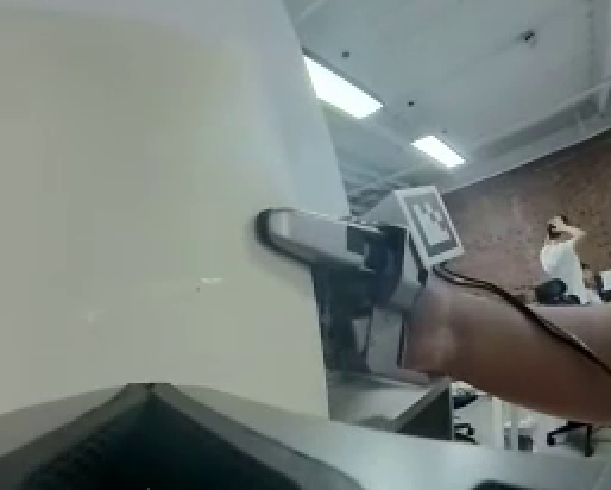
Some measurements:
closest between pixel (x=476, y=198) and pixel (x=286, y=151) - pixel (x=286, y=151)
viewer distance to pixel (x=426, y=46) - 250cm
pixel (x=260, y=303) z-depth - 25cm
pixel (x=267, y=362) depth (from camera) - 24cm
camera-to-pixel (x=177, y=336) distance - 20cm
direct distance pixel (x=267, y=362)–pixel (x=177, y=336) - 7cm
camera depth of pixel (x=412, y=143) - 332cm
distance pixel (x=426, y=46) to pixel (x=412, y=143) - 95cm
